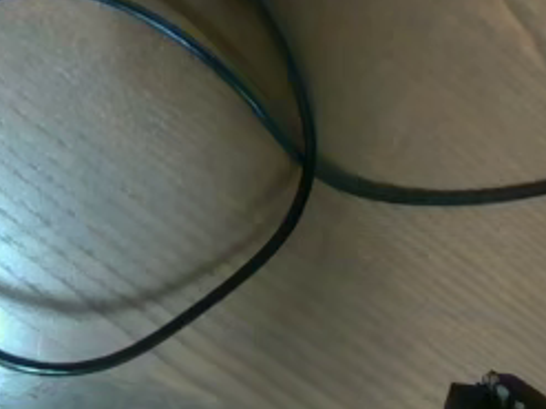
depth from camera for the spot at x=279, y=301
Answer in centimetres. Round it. 28
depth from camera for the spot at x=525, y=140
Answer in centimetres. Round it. 30
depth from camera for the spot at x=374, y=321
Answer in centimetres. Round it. 29
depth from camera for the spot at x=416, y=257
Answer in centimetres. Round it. 29
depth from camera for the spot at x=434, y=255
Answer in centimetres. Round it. 30
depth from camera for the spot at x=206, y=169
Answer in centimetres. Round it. 26
